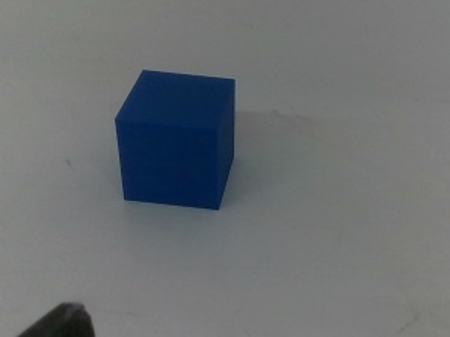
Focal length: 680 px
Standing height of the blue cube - 5 cm.
